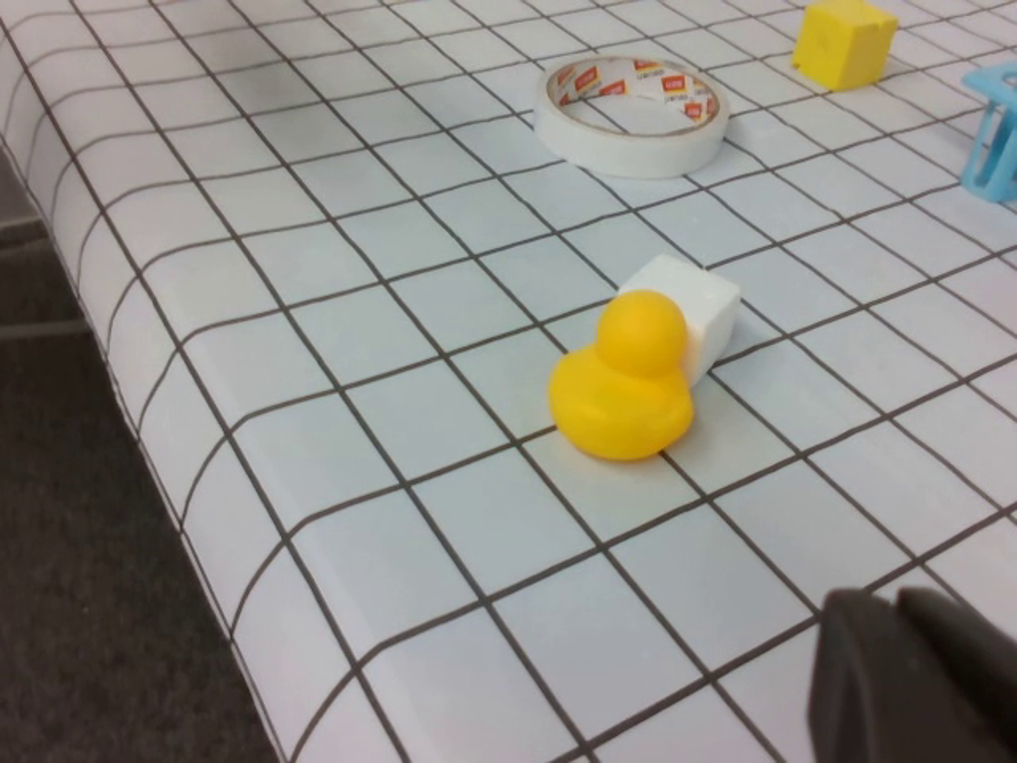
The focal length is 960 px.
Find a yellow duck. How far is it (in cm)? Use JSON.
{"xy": [620, 390], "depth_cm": 29.4}
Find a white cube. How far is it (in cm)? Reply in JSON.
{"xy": [707, 298], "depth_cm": 31.8}
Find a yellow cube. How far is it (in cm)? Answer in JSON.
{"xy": [846, 38], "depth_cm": 50.3}
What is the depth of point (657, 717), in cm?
24.0
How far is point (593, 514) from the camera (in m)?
0.283
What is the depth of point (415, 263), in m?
0.365
